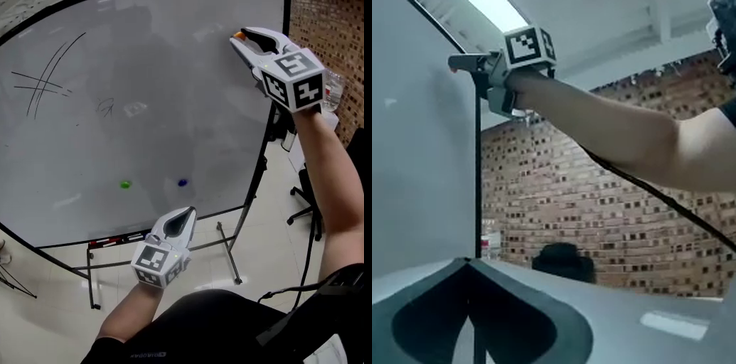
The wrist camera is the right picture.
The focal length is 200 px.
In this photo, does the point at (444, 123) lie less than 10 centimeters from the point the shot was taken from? No.
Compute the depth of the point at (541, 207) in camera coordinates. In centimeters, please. Close to 200.5 centimeters.
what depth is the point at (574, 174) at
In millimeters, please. It's 1947 millimeters away.
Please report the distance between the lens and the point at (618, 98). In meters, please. Close to 1.888 meters.
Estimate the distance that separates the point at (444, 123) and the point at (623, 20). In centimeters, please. Roughly 214.2 centimeters.
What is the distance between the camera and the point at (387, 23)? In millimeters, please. 185 millimeters.
